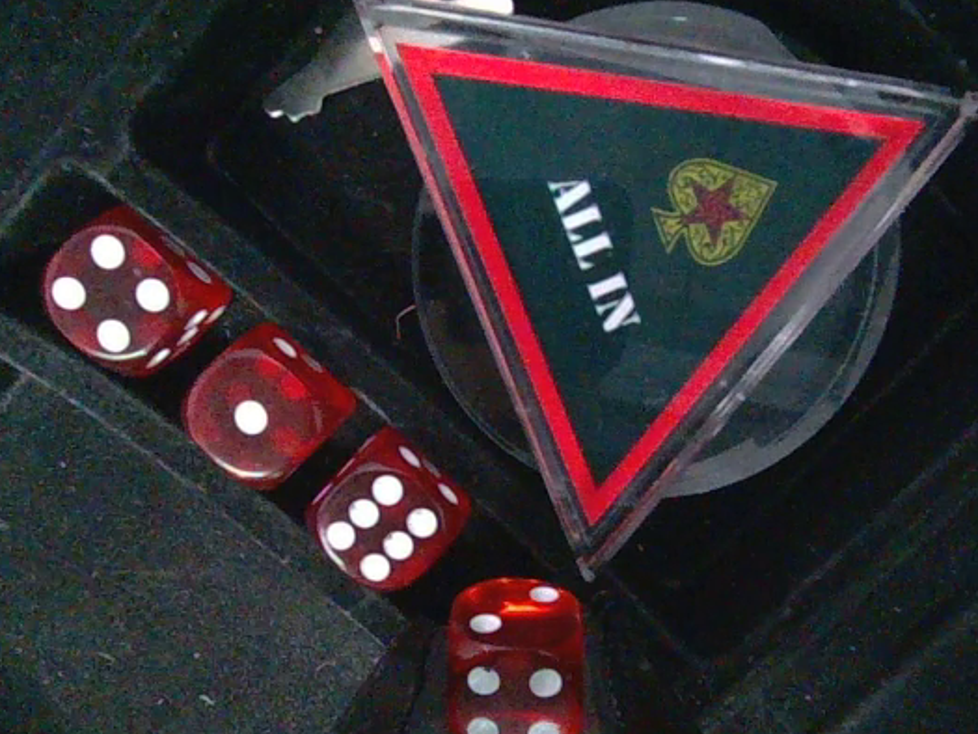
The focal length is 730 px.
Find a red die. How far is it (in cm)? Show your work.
Pixel: (516, 667)
Edges: (448, 669), (585, 669)
Apparent size = 585 − 448 = 137 px
Actual size ≈ 1.5 cm
Distance = focal length × actual size ÷ apparent size = 730 × 1.5 ÷ 137 = 8.0 cm
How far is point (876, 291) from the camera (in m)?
0.09
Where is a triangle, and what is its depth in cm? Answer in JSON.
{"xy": [651, 230], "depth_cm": 8.6}
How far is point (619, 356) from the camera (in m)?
0.09
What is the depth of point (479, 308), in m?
0.09
